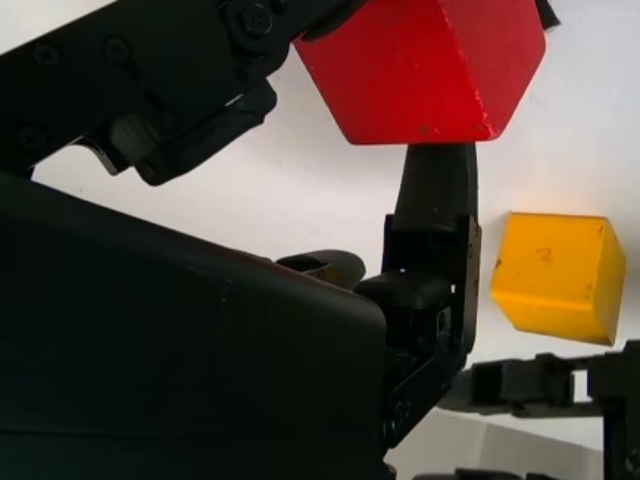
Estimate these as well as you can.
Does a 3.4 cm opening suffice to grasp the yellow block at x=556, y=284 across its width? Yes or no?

no

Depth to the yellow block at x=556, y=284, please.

Approximately 26.2 cm.

